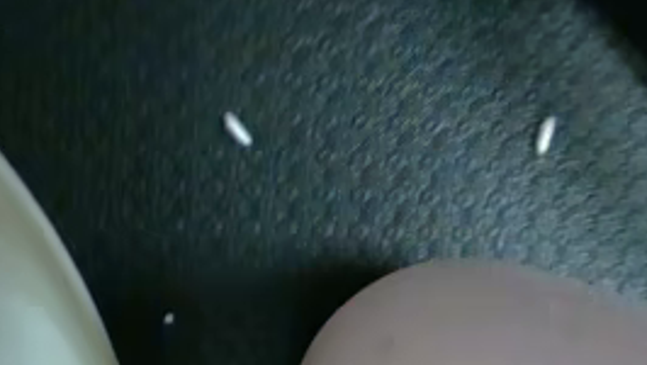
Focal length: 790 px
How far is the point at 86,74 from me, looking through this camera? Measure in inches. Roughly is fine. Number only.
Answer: 6
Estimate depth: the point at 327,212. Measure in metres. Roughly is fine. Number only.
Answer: 0.15
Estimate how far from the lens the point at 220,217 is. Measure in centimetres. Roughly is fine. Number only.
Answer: 14
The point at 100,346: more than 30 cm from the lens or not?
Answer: Nope
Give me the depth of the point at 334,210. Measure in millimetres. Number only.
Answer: 151
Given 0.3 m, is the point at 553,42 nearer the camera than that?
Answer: Yep
